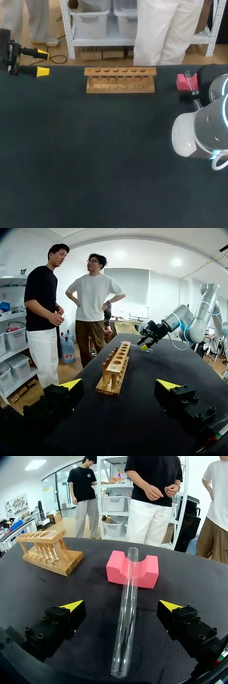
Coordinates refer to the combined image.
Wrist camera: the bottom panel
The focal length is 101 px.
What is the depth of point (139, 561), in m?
0.218
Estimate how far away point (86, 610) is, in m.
0.132
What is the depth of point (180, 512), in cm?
104.5
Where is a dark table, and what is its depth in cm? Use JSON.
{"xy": [206, 584], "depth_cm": 16.9}
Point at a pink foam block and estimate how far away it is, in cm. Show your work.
Location: (145, 572)
Edge pixels: (106, 566), (158, 573)
Apparent size = sqrt((158 - 106)^2 + (573 - 566)^2) = 52 px
Real size ≈ 7.8 cm
Distance = focal length * real size / apparent size = 101 * 7.8 / 52 = 15.1 cm
